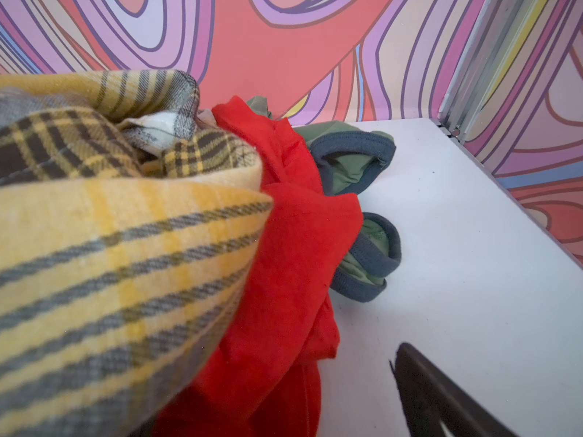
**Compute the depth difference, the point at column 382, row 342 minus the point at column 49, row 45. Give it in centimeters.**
-14.5

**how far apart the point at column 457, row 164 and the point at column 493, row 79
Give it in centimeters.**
16.1

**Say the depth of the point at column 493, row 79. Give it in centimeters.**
36.1

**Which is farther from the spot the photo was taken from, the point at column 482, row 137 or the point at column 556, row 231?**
point at column 482, row 137

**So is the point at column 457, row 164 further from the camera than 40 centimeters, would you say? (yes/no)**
No

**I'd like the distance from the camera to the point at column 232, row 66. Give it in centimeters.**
34.8

